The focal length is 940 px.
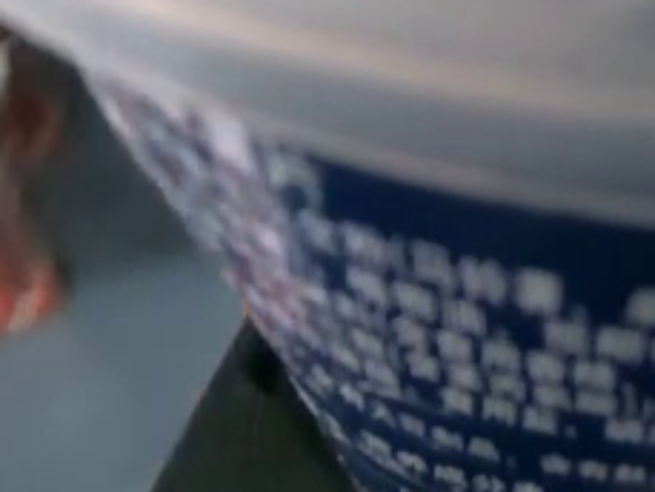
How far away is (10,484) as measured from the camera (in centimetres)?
38.5

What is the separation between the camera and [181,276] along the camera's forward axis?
44.8 centimetres

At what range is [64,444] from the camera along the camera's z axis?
393 mm

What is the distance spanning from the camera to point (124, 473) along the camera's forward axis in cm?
37.8

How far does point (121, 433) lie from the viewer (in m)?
0.392

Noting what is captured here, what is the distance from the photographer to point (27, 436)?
0.400 m

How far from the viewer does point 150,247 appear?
46.5 centimetres

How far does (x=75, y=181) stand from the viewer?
1.663 ft
